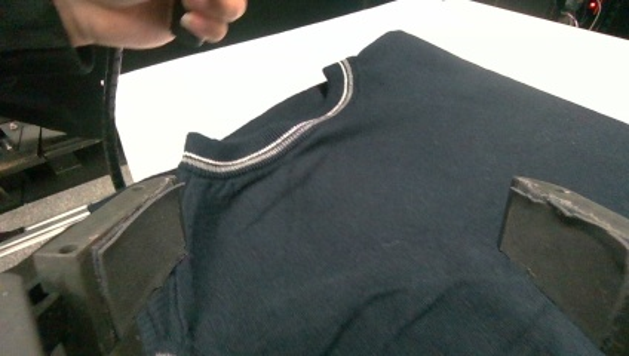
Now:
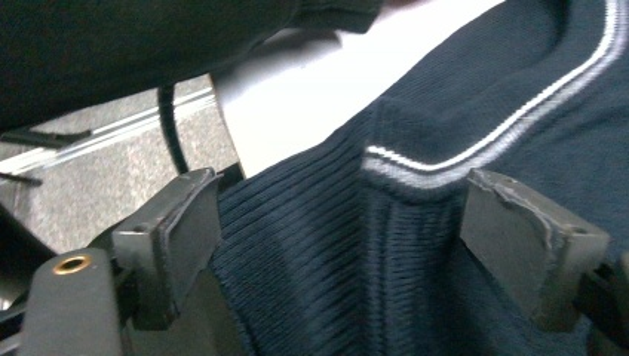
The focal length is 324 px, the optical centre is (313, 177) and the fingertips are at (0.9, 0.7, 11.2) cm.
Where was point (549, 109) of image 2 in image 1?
[294, 137]
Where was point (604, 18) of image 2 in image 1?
[344, 82]
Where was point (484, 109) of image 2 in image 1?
[259, 138]
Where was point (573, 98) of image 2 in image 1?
[306, 131]
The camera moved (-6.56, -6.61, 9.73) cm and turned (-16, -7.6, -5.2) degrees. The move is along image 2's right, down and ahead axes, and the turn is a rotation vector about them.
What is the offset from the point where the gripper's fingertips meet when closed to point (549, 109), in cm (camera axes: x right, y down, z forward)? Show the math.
In image 1: (294, 137)
Lens distortion: small
With the camera's turn undone = (294, 137) rotated by (16, 7.6, 5.2) degrees = (346, 39)
Parallax in x = 346 - 549 = -203 px
Pixels from centre = 346 - 313 = 33 px
Depth = (focal length · move right - pixels from centre · move ahead) / parallax = (324 · (-6.56) - 33 · 9.73) / (-203) = (-2125.44 - 321.09) / (-203) = -2446.53 / (-203) = 12.1 cm
Right of the camera = (x - centre x) · depth / focal length = (549 - 313) · 12.1 / 324 = 8.8 cm
Down from the camera = (y - centre y) · depth / focal length = (109 - 177) · 12.1 / 324 = -2.5 cm
Offset = (right, down, depth) - fingertips = (8.8, -2.5, 12.1) - (0.9, 0.7, 11.2) = (7.9, -3.2, 0.9) cm
Between the fingers? no
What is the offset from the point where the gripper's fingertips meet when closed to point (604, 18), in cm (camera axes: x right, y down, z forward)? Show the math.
In image 1: (344, 82)
Lens distortion: small
With the camera's turn undone = (344, 82) rotated by (16, 7.6, 5.2) degrees = (410, -26)
Parallax in x = 410 - 604 = -194 px
Pixels from centre = 410 - 313 = 97 px
Depth = (focal length · move right - pixels from centre · move ahead) / parallax = (324 · (-6.56) - 97 · 9.73) / (-194) = (-2125.44 - 943.81) / (-194) = -3069.25 / (-194) = 15.8 cm
Right of the camera = (x - centre x) · depth / focal length = (604 - 313) · 15.8 / 324 = 14.2 cm
Down from the camera = (y - centre y) · depth / focal length = (18 - 177) · 15.8 / 324 = -7.8 cm
Offset = (right, down, depth) - fingertips = (14.2, -7.8, 15.8) - (0.9, 0.7, 11.2) = (13.3, -8.5, 4.6) cm
Between the fingers? no
